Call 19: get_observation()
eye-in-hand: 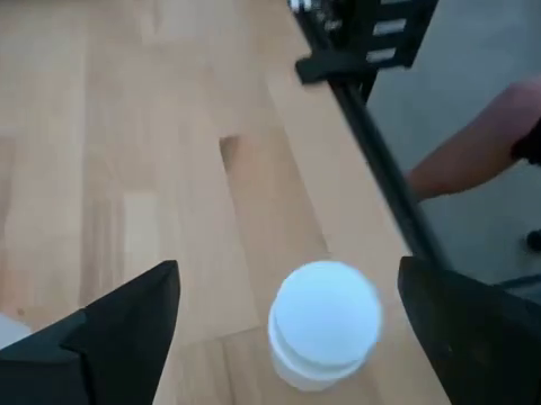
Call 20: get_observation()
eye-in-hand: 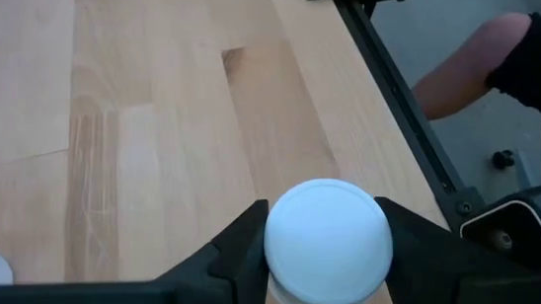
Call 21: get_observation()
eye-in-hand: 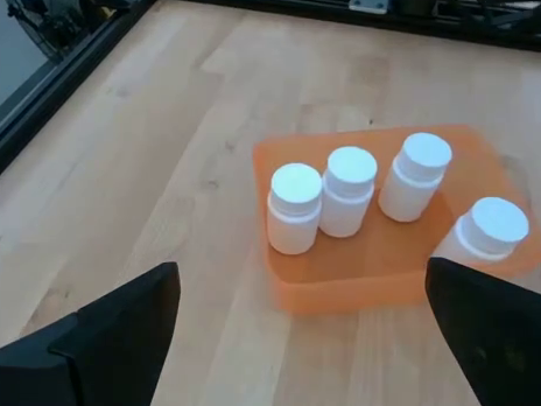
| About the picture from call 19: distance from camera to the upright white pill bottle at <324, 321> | 12.0 centimetres |
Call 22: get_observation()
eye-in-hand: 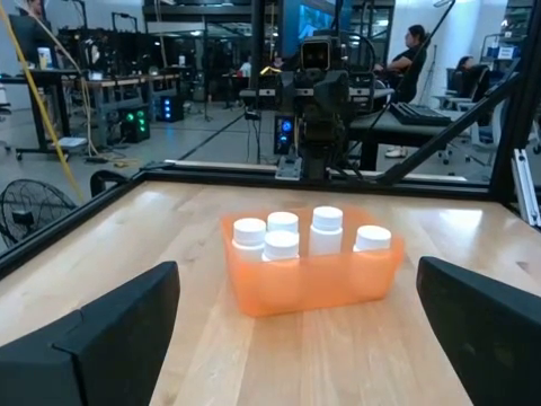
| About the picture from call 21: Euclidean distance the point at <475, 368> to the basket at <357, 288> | 17.0 centimetres |
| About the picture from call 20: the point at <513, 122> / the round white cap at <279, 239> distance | 133.8 centimetres |
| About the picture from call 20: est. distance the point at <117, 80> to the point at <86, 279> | 11.7 centimetres |
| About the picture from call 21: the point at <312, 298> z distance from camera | 26.1 centimetres |
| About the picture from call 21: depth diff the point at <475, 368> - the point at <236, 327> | -18.7 centimetres |
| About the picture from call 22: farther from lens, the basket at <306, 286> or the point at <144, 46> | the point at <144, 46> |
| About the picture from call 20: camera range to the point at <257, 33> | 22.1 centimetres |
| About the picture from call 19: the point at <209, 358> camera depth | 17.9 centimetres |
